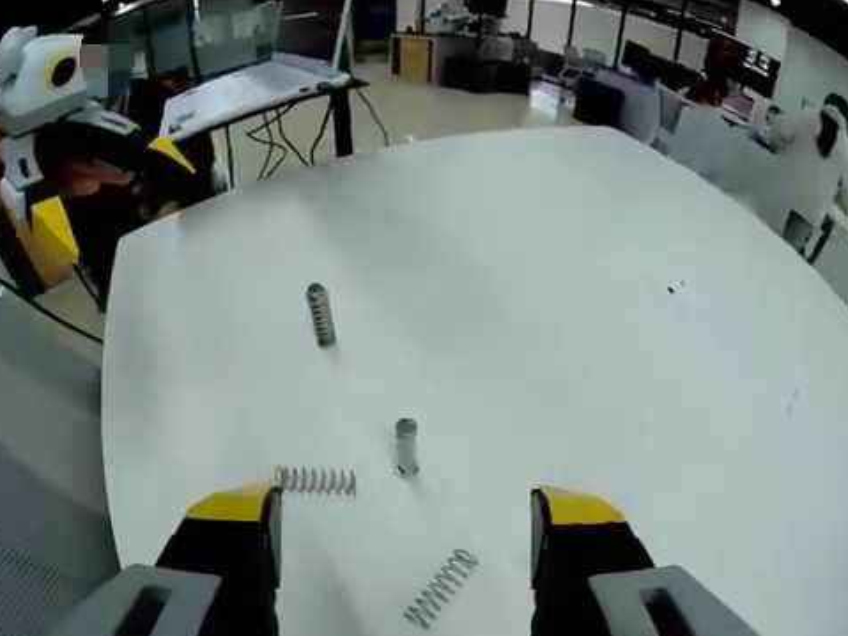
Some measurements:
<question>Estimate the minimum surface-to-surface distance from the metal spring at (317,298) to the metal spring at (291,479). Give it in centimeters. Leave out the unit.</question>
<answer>10.5</answer>
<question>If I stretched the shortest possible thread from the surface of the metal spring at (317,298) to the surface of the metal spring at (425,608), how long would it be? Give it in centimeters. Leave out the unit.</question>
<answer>18.3</answer>
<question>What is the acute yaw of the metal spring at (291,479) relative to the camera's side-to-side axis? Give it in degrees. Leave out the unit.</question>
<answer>2</answer>
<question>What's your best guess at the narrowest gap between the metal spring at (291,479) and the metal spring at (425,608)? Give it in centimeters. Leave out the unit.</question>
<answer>7.1</answer>
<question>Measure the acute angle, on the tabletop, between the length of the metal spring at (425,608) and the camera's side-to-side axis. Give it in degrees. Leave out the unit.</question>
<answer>56</answer>
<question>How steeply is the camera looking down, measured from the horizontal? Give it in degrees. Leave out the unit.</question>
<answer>45</answer>
